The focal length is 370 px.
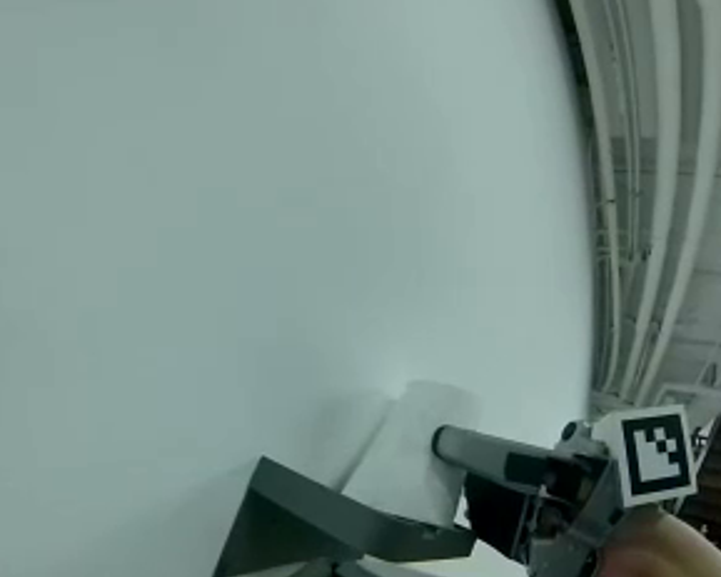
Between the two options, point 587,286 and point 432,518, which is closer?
point 432,518

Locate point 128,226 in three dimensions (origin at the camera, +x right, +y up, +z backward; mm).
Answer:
(-96, 30, -144)

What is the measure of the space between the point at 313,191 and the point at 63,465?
0.198m

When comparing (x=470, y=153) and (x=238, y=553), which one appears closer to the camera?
(x=238, y=553)

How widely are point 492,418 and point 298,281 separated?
1.568 feet

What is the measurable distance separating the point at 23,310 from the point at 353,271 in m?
0.197

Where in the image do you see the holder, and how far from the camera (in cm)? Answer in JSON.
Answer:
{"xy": [325, 523], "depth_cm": 15.3}

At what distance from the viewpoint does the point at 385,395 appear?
12.00 inches

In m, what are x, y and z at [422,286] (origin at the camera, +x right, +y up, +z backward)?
(0.057, 0.003, -0.351)

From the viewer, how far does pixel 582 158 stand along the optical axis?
142.1cm

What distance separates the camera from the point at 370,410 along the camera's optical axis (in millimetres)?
287

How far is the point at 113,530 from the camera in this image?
125 millimetres

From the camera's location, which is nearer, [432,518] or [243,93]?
[243,93]

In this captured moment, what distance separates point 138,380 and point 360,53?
0.879 ft

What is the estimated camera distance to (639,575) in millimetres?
200

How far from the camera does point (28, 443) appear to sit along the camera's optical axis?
104 mm

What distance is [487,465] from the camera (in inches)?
8.87

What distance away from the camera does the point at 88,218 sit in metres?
0.131

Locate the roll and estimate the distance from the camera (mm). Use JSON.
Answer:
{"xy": [405, 458], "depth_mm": 249}
